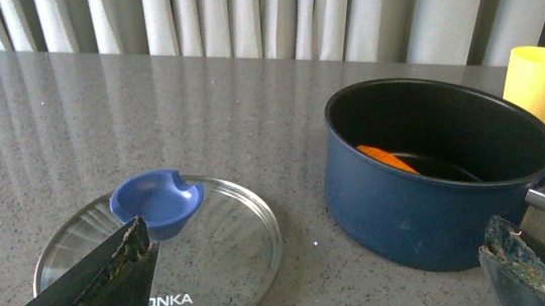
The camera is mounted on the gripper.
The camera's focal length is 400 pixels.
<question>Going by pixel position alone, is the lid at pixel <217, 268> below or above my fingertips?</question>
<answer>Below.</answer>
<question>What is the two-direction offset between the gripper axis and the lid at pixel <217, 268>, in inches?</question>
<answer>Left: 1.9 inches and down: 6.1 inches.</answer>
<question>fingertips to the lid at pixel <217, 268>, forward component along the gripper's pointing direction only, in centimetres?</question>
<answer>12.5 centimetres.</answer>
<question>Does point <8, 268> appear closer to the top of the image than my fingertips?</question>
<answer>No.</answer>
